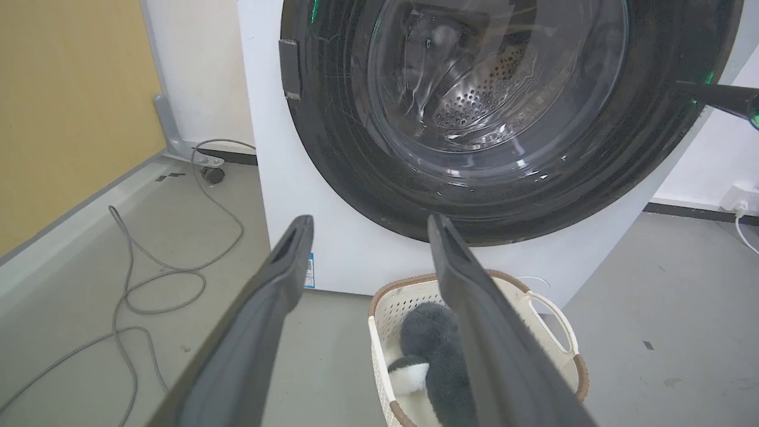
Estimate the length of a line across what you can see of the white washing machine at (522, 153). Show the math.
Actual size ≈ 60.8 cm
Edges: (257, 153), (682, 153)
Apparent size = 682 - 257 = 425 px
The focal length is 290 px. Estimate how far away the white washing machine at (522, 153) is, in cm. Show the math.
Depth = focal length × actual size / apparent size = 290 × 60.8 / 425 = 41.5 cm
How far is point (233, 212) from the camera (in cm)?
85.3
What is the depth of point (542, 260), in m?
0.527
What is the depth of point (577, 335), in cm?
62.1
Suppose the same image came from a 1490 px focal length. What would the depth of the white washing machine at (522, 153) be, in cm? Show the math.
Depth = focal length × actual size / apparent size = 1490 × 60.8 / 425 = 213.2 cm
